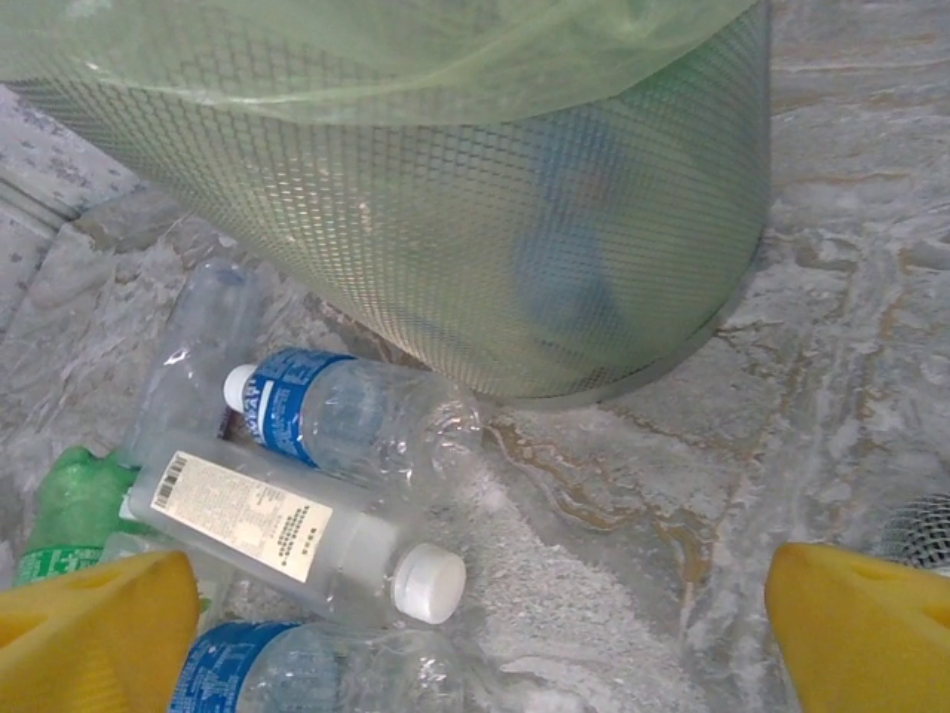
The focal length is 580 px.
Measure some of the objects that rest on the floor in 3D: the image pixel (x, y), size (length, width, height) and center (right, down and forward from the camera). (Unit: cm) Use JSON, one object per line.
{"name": "clear plastic bottle", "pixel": [348, 551], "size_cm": [19.7, 5.7, 5.8], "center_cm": [-9.0, 8.7, 29.7]}
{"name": "clear plastic bottle", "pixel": [395, 425], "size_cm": [15.5, 5.6, 6.2], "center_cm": [-7.4, 3.4, 31.4]}

